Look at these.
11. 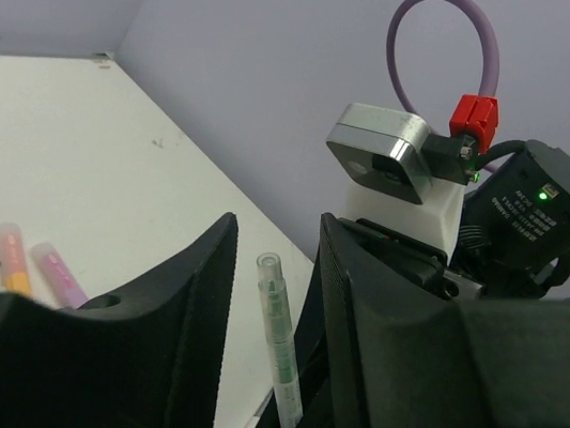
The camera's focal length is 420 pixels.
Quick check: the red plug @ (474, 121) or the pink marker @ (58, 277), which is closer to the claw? red plug
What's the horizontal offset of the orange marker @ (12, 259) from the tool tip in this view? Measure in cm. left 30
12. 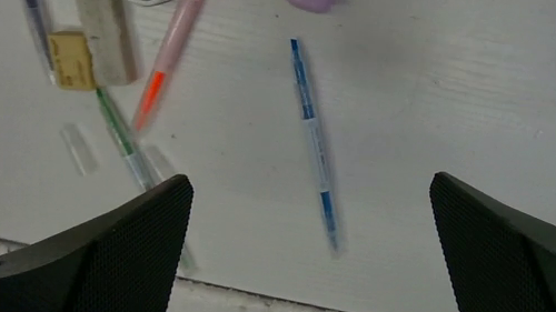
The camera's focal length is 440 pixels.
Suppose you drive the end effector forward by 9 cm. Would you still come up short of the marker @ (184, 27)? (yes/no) yes
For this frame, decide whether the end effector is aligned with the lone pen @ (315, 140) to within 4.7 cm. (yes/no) no
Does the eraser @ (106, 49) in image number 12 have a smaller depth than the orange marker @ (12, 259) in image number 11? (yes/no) yes
